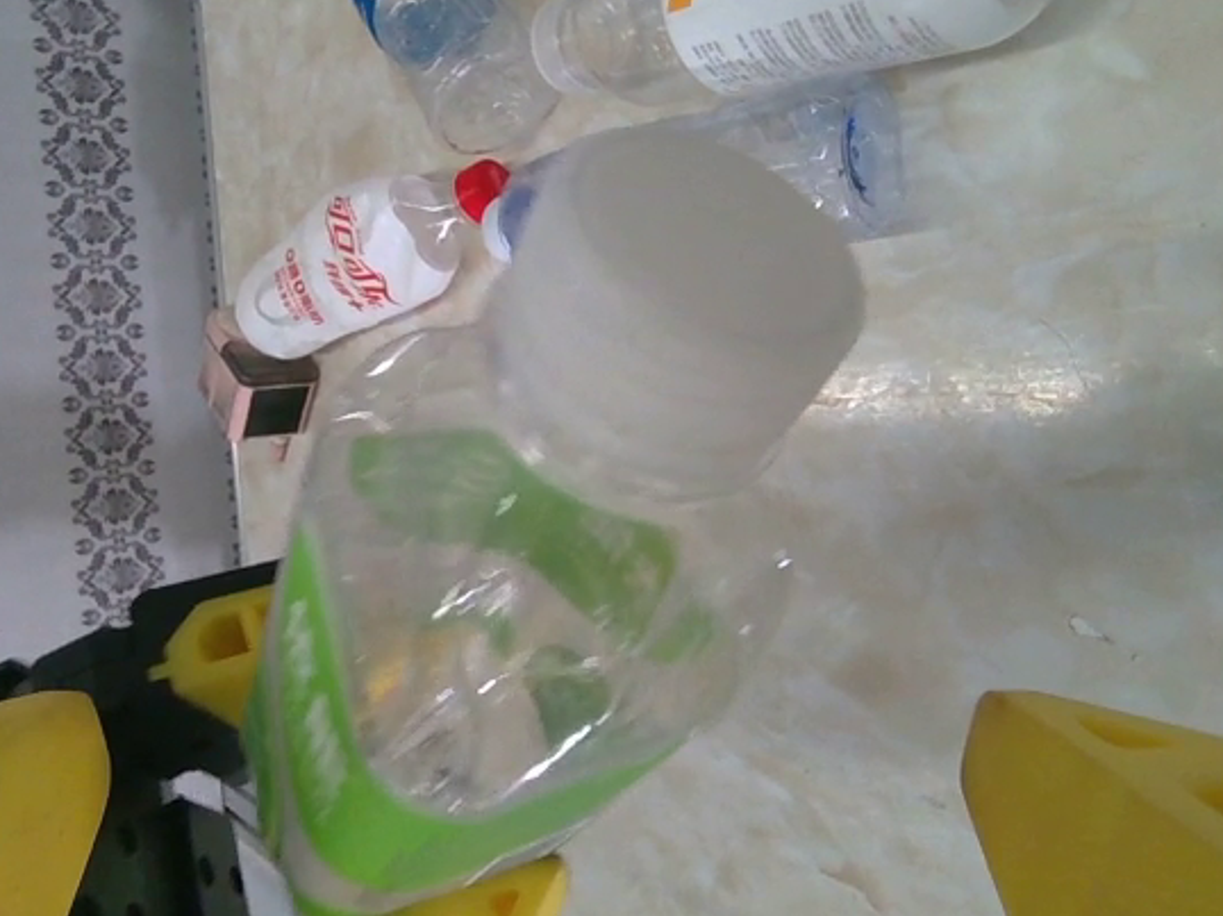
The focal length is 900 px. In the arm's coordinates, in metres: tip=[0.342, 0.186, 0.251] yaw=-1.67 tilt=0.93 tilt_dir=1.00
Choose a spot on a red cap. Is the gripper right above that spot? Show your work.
Red cap: pixel (480, 187)
Going straight down, the gripper lands at: (1185, 482)
Offset right in the image ≈ -0.282 m
Offset up in the image ≈ 0.111 m
Image right, in the arm's axes = (cos(yaw), sin(yaw)) = (cos(-1.67), sin(-1.67)) = (-0.099, -0.995)
Image up, in the arm's axes = (-sin(yaw), cos(yaw)) = (0.995, -0.099)
Move = offset right × image right + offset up × image up = -0.282 × (-0.099, -0.995) + 0.111 × (0.995, -0.099) = (0.138, 0.270) m
New position = tip + move = (0.342, 0.186) + (0.138, 0.270) = (0.480, 0.456) m
Length of the move = √(0.138² + 0.270²) = 0.303 m
Lined up (within 0.02 m)? 0.303 ≥ 0.02, so no
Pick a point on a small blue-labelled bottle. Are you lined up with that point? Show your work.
Small blue-labelled bottle: pixel (428, 3)
Going straight down, the gripper lands at: (1185, 482)
Offset right in the image ≈ -0.288 m
Offset up in the image ≈ 0.193 m
Image right, in the arm's axes = (cos(yaw), sin(yaw)) = (cos(-1.67), sin(-1.67)) = (-0.099, -0.995)
Image up, in the arm's axes = (-sin(yaw), cos(yaw)) = (0.995, -0.099)
Move = offset right × image right + offset up × image up = -0.288 × (-0.099, -0.995) + 0.193 × (0.995, -0.099) = (0.221, 0.267) m
New position = tip + move = (0.342, 0.186) + (0.221, 0.267) = (0.563, 0.453) m
Length of the move = √(0.221² + 0.267²) = 0.347 m
Lined up (within 0.02 m)? 0.347 ≥ 0.02, so no
